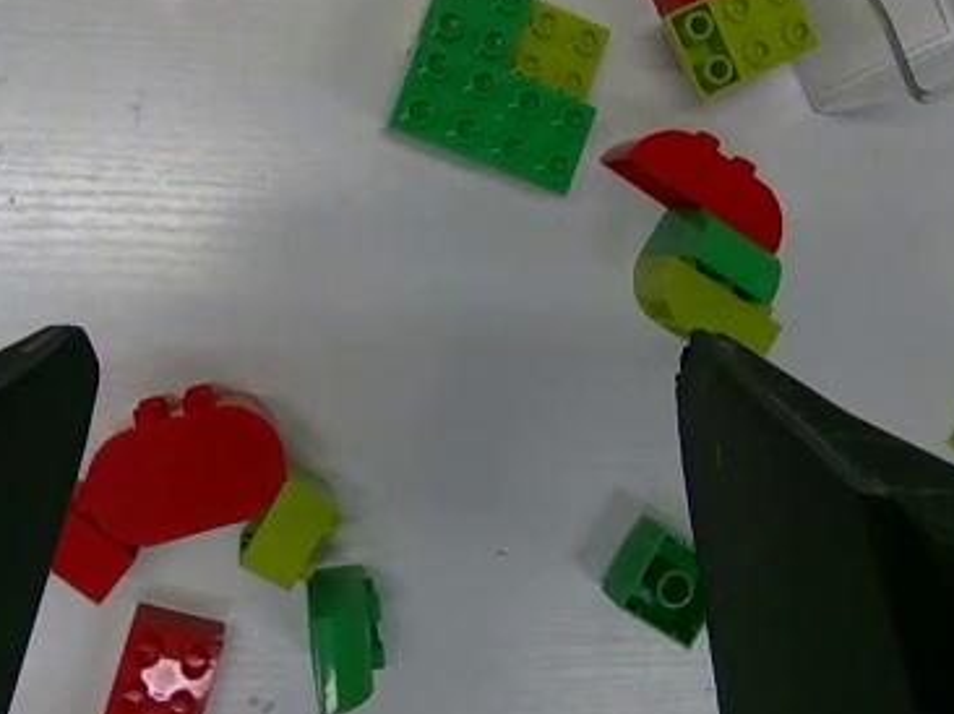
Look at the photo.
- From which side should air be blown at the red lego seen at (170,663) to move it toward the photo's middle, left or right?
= left
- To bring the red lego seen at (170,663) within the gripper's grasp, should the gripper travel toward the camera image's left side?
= yes
